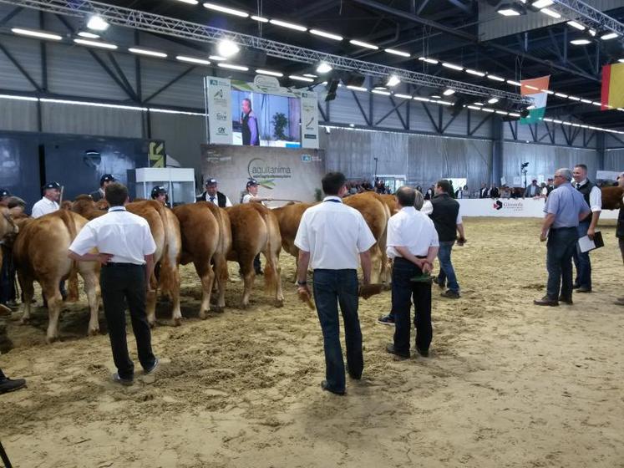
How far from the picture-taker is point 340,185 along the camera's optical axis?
3959 millimetres

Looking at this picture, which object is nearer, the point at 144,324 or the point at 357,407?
the point at 357,407

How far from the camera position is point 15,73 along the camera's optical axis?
17828 millimetres

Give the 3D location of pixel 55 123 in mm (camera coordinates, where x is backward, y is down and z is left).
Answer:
(-18969, -4404, 10205)

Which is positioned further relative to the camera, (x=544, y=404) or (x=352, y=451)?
(x=544, y=404)

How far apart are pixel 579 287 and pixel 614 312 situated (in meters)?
1.28

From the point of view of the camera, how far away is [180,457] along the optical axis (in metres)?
2.93

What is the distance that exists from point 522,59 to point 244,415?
84.3ft

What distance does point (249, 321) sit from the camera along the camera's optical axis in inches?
239

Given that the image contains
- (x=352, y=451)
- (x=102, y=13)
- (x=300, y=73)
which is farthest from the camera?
(x=300, y=73)

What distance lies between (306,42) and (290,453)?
2159 centimetres

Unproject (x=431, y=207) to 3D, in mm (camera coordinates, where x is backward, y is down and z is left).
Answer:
(-7098, -392, -1779)

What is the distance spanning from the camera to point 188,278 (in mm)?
9281

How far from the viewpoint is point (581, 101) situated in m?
32.4

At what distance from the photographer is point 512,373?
4.17m

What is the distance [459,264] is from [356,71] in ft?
41.7

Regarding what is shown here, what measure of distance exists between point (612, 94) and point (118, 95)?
19.0m

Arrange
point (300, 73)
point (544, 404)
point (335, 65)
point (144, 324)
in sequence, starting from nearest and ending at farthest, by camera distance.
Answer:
1. point (544, 404)
2. point (144, 324)
3. point (335, 65)
4. point (300, 73)

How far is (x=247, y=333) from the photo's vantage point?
552 centimetres

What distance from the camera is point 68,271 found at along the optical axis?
17.6 ft

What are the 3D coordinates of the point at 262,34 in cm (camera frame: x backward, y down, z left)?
(-2081, -870, 215)

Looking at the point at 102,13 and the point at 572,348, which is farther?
the point at 102,13

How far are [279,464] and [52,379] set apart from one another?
2.53 metres
